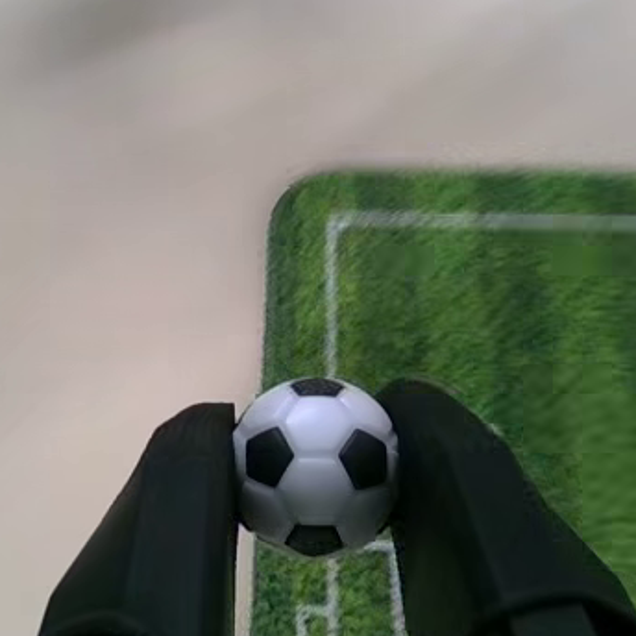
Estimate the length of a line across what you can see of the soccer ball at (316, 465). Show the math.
True span: about 2.1 cm
Edge pixels: (316, 379), (316, 555)
Span in pixels = 555 - 379 = 176 px
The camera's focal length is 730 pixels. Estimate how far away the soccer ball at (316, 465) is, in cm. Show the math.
Distance = focal length * true span / span in pixels = 730 * 2.1 / 176 = 8.7 cm
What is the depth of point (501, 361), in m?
0.150
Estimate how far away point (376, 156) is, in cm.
17.6
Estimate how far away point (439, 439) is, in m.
0.079
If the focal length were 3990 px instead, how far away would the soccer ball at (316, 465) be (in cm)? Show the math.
Distance = focal length * true span / span in pixels = 3990 * 2.1 / 176 = 47.6 cm
